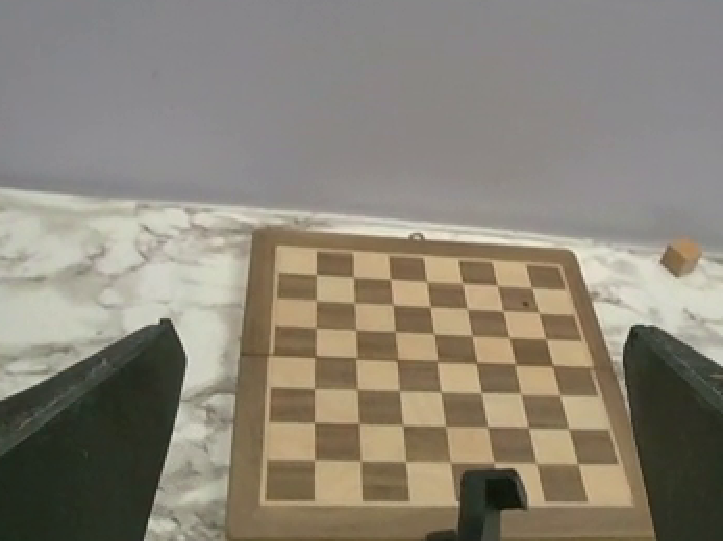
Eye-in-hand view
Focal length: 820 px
Input: Would you say the spot at (x=157, y=98) is behind the spot at (x=248, y=385), depth-wise, from the camera's view? Answer yes or no.
Output: Yes
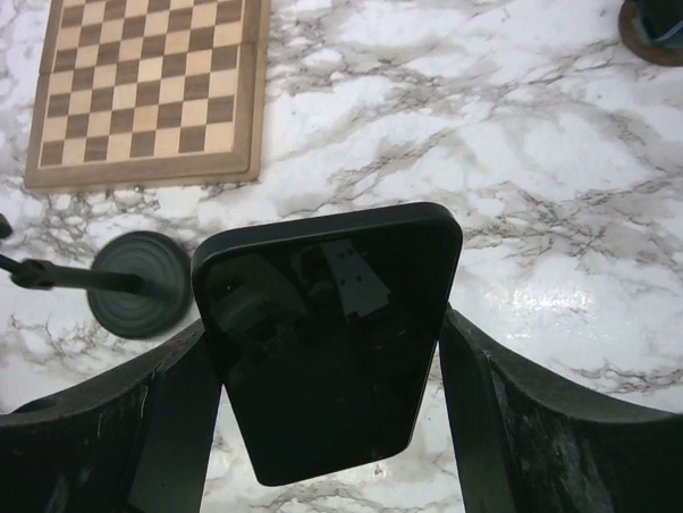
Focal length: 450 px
Input: Would you say the spot at (x=407, y=379) is behind the spot at (x=454, y=266), depth-wise, from the camera's view? Answer yes or no.
Output: Yes
